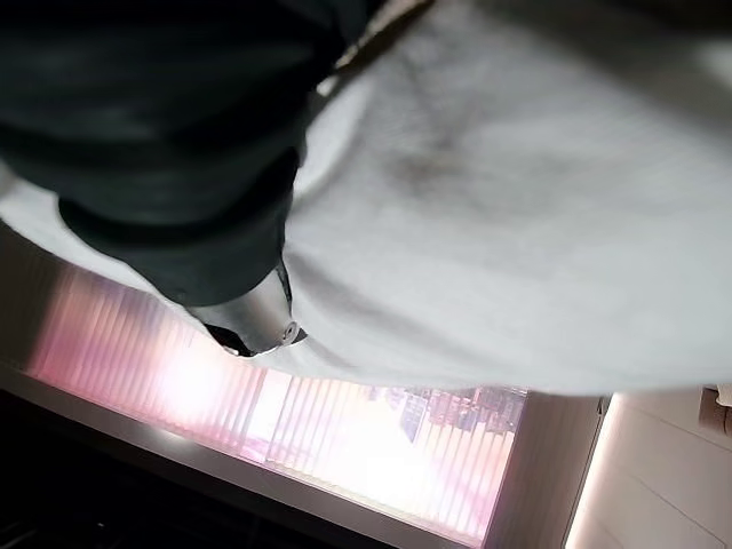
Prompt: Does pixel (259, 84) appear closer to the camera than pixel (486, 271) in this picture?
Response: Yes

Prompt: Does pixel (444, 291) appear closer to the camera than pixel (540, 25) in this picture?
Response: No

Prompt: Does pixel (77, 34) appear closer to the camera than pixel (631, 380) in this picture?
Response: Yes

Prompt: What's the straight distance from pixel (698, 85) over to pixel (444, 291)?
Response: Around 62 mm

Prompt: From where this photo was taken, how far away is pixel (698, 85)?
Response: Around 67 mm

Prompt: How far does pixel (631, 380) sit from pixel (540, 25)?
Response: Around 92 mm

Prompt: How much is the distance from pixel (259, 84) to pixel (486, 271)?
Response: Around 61 mm

